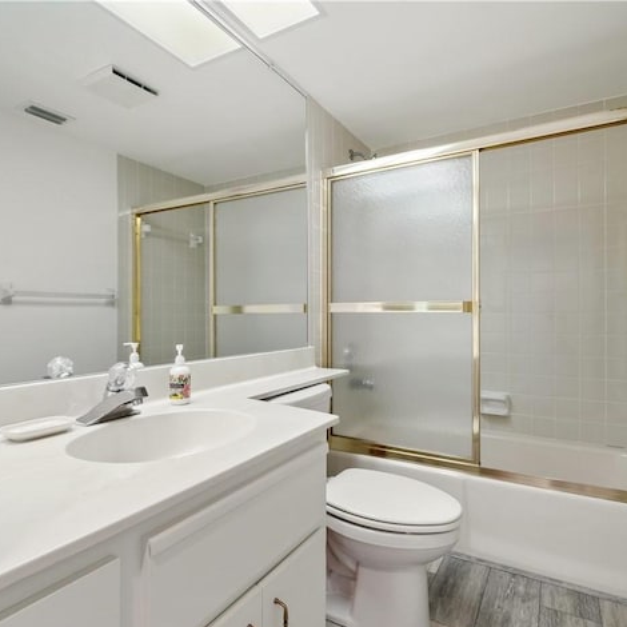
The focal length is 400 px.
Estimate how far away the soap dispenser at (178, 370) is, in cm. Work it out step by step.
Edges: (180, 343), (179, 404)
Actual size ≈ 18.2 cm
Size in the image = √((180 - 179)² + (404 - 343)²) = 61 px
Depth = focal length × actual size / size in the image = 400 × 18.2 / 61 = 119.3 cm
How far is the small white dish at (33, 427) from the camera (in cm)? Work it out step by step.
Edges: (1, 437), (76, 420)
Actual size ≈ 16.6 cm
Size in the image = √((76 - 1)² + (437 - 420)²) = 77 px
Depth = focal length × actual size / size in the image = 400 × 16.6 / 77 = 86.2 cm
